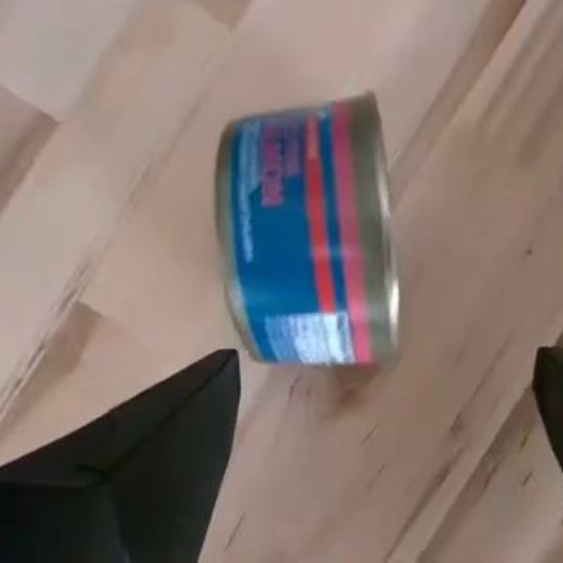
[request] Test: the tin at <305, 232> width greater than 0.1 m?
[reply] Nope
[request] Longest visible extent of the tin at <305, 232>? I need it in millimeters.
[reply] ~70 mm
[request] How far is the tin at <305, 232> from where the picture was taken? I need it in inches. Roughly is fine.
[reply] ~5 in
